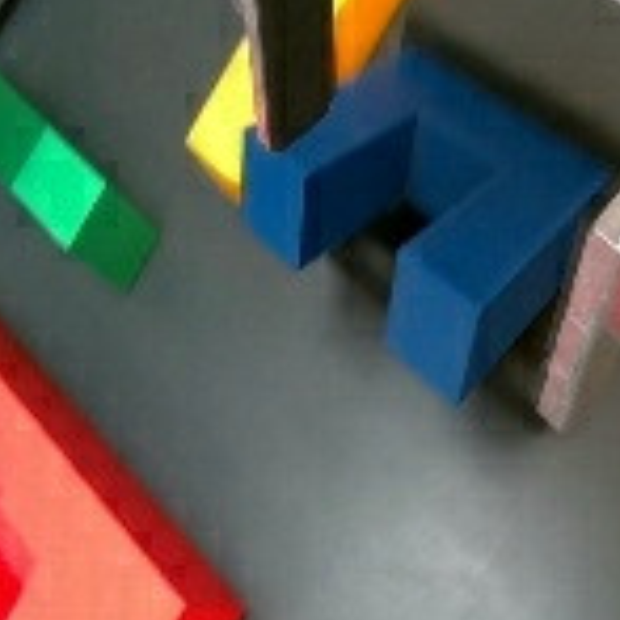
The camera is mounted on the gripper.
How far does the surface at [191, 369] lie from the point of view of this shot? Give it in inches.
13.1 in

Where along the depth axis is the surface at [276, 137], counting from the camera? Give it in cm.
17.5 cm

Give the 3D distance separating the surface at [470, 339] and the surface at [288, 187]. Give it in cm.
7.5 cm

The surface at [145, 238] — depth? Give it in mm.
355 mm

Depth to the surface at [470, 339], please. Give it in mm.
195 mm

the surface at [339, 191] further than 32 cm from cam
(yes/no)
No

